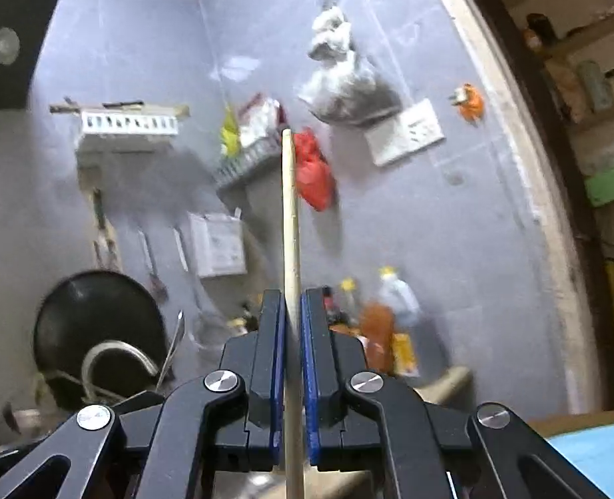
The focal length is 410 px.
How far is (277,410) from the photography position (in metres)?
0.077

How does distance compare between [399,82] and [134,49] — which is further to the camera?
[134,49]

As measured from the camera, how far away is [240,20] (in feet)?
3.668

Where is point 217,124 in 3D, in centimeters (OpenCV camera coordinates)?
(-27.4, -38.0, 119.2)

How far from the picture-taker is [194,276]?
103.1cm

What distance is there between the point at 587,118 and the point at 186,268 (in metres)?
1.810

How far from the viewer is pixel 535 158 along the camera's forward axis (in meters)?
0.655

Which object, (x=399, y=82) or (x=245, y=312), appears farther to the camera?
(x=245, y=312)

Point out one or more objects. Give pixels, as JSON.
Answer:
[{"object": "thin wooden chopstick", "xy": [289, 217]}]

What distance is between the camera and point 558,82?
1.577 meters

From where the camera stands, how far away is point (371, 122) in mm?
861

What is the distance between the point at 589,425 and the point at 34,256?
1017mm

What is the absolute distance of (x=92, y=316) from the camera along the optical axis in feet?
2.530

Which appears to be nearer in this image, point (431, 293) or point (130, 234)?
point (431, 293)

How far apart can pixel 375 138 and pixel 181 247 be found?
55.6 centimetres

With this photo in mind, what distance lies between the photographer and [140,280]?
3.045 feet

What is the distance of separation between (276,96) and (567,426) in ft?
3.303

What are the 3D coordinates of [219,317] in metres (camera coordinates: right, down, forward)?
(-0.226, 0.181, 1.049)
